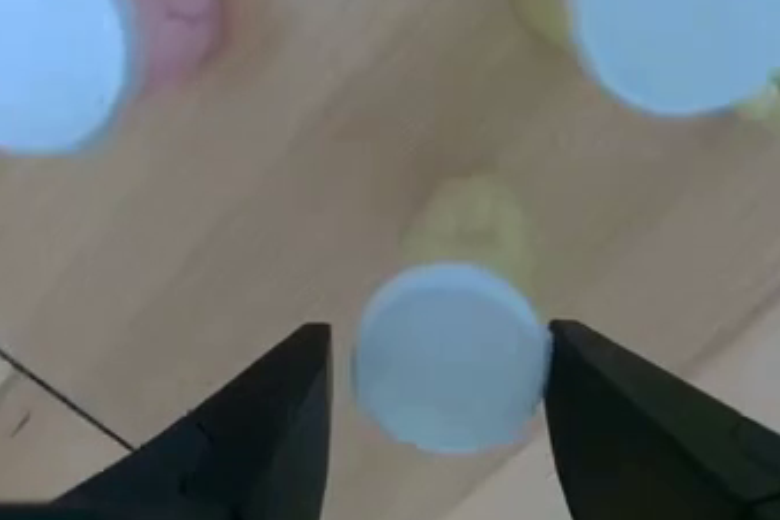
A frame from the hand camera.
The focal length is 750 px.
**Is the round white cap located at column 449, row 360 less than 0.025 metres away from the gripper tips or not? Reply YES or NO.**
YES

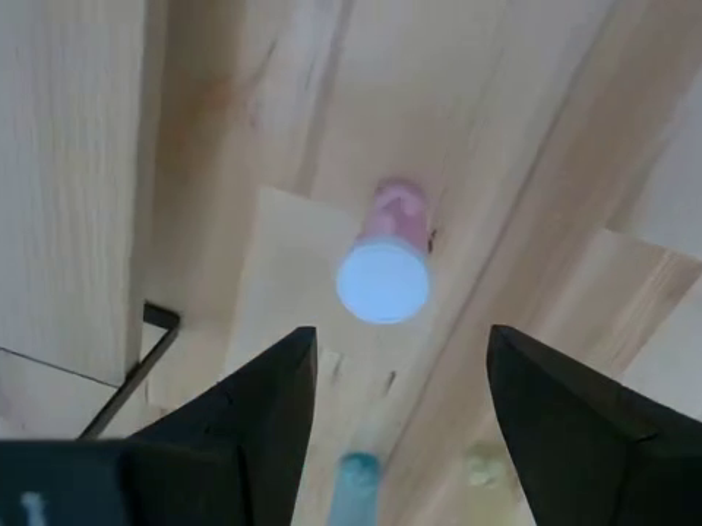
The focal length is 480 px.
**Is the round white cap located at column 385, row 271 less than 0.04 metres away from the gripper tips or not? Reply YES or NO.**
YES

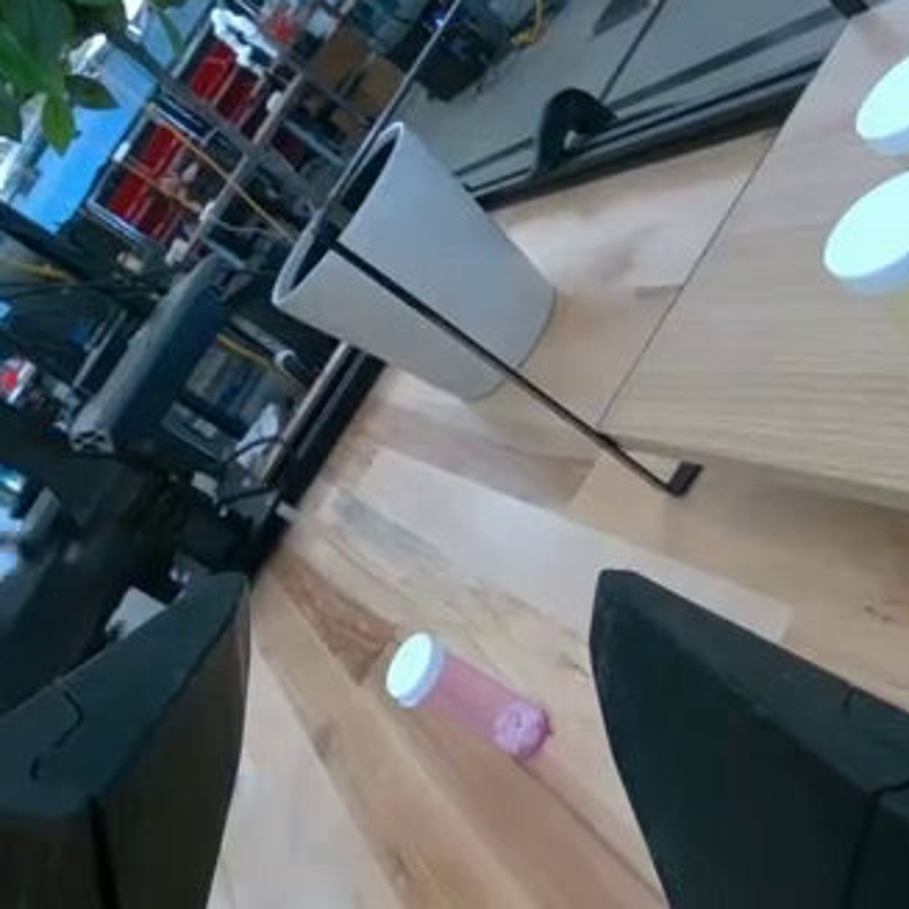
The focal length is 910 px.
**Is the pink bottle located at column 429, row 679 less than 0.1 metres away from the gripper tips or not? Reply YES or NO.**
NO

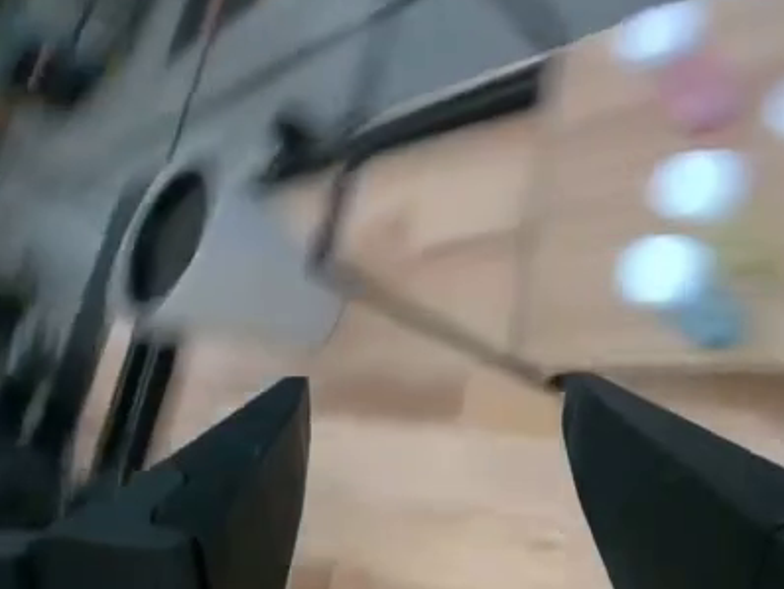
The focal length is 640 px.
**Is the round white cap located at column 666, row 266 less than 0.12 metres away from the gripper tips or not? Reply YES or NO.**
NO

